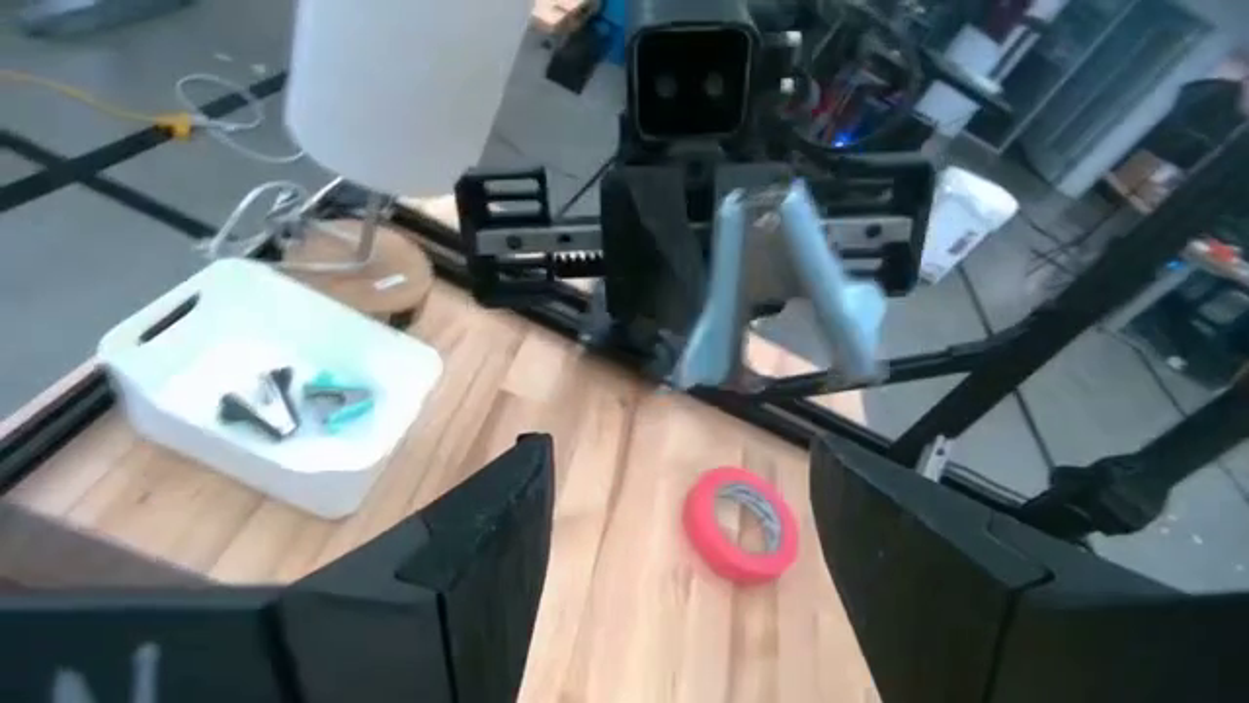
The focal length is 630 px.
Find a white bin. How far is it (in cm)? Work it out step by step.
Position in the image: (262, 325)
Endpoints: (216, 469), (304, 287)
Apparent size = √((304 - 216)² + (469 - 287)²) = 202 px
Actual size ≈ 15.4 cm
Depth = focal length · actual size / apparent size = 630 · 15.4 / 202 = 48.0 cm
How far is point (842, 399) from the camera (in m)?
0.887
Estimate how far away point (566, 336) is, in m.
0.740
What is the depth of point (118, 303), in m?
1.468
